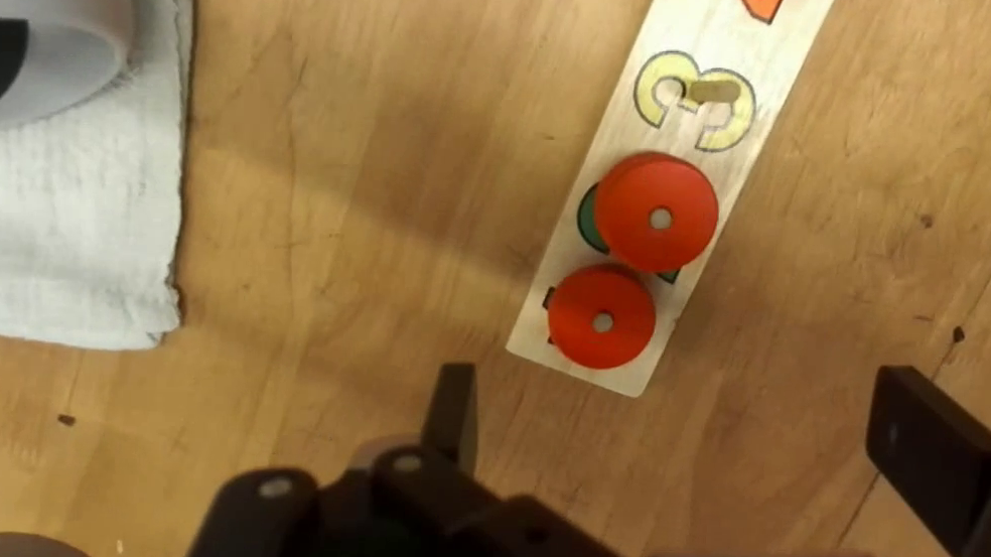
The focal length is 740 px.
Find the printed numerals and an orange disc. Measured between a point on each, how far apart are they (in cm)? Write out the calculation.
Printed numerals: at (761, 5), depth ≈ 23.4 cm
Orange disc: at (579, 340), depth ≈ 25.2 cm
Offset in the image plane ≈ 12.2 cm
Depth offset = 25.2 − 23.4 = 1.8 cm
Distance = √(offset in the image plane² + depth offset²) = √(12.2² + 1.8²) = 12.3 cm
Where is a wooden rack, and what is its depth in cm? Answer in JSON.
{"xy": [534, 338], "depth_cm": 26.8}
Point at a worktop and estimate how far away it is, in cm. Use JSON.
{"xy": [735, 467], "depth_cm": 29.2}
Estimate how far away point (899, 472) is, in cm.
14.7
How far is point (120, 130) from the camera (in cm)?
24.1
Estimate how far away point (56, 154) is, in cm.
24.3
